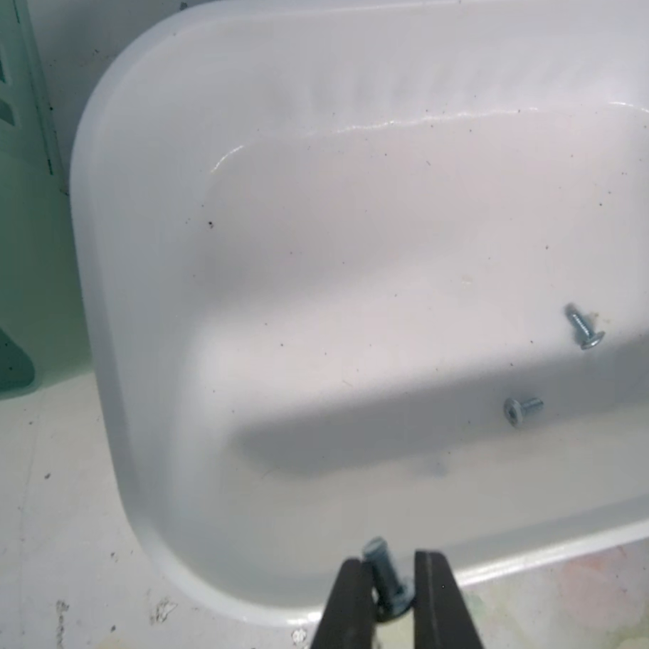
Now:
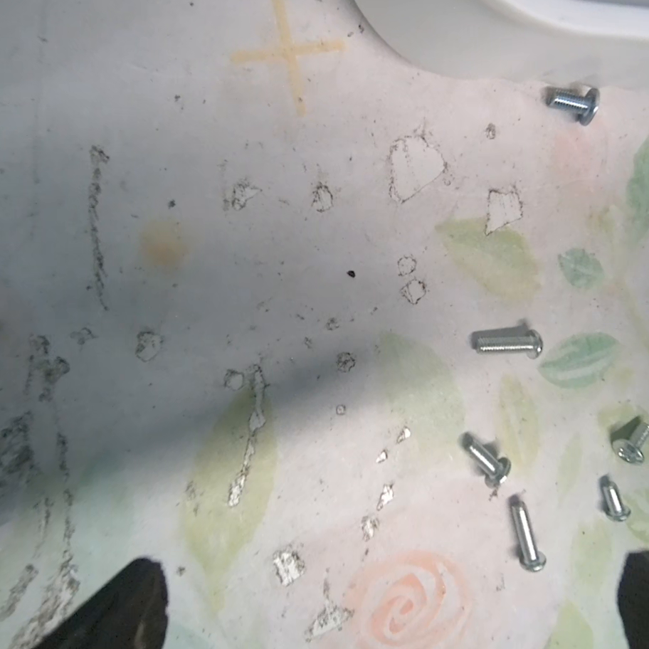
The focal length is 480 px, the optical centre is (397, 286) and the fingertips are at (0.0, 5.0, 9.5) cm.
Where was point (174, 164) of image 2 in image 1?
[113, 600]
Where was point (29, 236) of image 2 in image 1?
out of view
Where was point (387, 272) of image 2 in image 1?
[283, 644]
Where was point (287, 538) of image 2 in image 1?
out of view
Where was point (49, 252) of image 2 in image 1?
out of view
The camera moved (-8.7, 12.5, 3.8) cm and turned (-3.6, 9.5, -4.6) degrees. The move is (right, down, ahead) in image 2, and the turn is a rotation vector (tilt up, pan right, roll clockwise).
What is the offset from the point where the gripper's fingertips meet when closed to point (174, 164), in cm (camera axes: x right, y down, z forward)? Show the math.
Match in image 1: (113, 600)
Lens distortion: small, but non-square pixels can throw off triangulation
Estimated depth: about 13.4 cm
Right of the camera: about -6.2 cm
Down from the camera: about -3.2 cm
From the fingertips = (right, down, depth) - fingertips = (-6.2, -3.2, 13.4) - (0.0, 5.0, 9.5) = (-6.2, -8.2, 3.9) cm
Between the fingers? no
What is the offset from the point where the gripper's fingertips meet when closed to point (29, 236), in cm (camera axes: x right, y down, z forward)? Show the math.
Match in image 1: out of view, so can't triangulate
Estimated depth: about 12.5 cm
Right of the camera = (x - centre x) * depth / focal length = (29 - 397) * 12.5 / 480 = -9.6 cm
Down from the camera = (y - centre y) * depth / focal length = (236 - 286) * 12.5 / 480 = -1.3 cm
From the fingertips = (right, down, depth) - fingertips = (-9.6, -1.3, 12.5) - (0.0, 5.0, 9.5) = (-9.6, -6.3, 3.0) cm
Between the fingers? no
